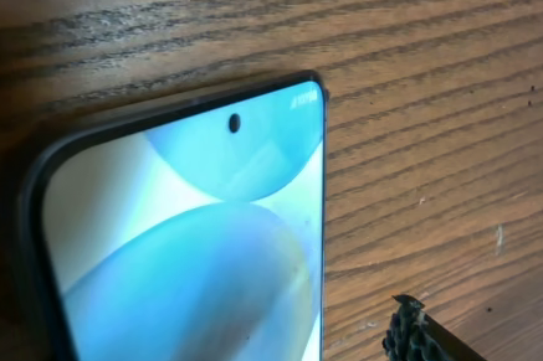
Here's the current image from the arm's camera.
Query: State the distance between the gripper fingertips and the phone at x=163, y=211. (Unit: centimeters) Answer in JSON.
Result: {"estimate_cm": 3.7}
